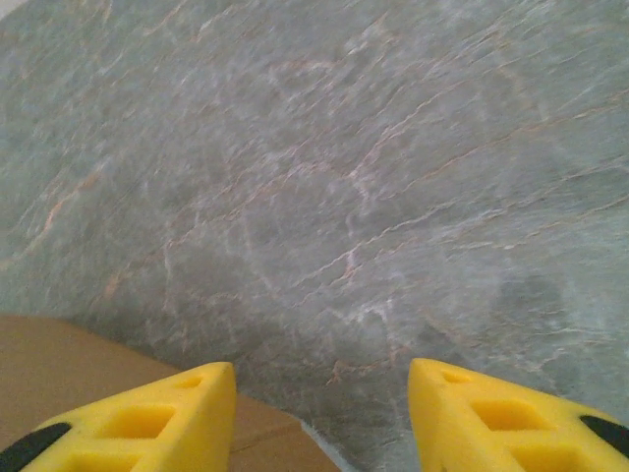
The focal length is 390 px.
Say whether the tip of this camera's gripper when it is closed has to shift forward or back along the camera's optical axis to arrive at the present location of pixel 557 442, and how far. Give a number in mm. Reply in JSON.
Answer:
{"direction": "back", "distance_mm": 36}

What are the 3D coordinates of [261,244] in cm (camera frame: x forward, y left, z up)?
(23.2, 3.4, -0.7)

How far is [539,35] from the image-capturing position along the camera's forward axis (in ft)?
0.588

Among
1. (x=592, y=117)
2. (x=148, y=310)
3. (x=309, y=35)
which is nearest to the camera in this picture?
(x=592, y=117)

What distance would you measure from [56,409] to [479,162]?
0.671ft

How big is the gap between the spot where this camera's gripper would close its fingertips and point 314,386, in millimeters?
117

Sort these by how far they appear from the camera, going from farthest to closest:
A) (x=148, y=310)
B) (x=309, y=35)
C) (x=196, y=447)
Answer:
1. (x=148, y=310)
2. (x=309, y=35)
3. (x=196, y=447)

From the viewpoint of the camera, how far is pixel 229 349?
0.229 m

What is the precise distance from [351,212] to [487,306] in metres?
0.082

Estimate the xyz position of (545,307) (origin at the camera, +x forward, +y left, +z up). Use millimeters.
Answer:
(160, -95, -31)

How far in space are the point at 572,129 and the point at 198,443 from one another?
0.606 ft

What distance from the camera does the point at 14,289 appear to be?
351 millimetres

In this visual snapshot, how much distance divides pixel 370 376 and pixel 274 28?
226mm

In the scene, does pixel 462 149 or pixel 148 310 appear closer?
pixel 462 149

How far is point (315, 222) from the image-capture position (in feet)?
0.712

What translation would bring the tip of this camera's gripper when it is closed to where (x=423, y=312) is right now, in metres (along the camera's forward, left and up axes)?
(0.089, -0.049, -0.002)

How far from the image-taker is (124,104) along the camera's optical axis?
32.0 cm

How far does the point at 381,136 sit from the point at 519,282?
10.0cm

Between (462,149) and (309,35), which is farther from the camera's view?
(309,35)

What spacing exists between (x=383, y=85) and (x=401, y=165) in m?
0.049

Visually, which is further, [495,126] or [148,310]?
[148,310]

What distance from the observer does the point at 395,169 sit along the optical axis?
0.658ft

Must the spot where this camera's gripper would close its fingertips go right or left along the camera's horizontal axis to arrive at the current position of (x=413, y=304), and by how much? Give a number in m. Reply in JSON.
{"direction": "right", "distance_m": 0.045}

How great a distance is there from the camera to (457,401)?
0.226ft

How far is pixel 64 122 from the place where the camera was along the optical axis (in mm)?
360

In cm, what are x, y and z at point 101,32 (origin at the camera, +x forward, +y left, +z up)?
(35.6, 20.3, 18.7)

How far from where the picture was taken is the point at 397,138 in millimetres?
203
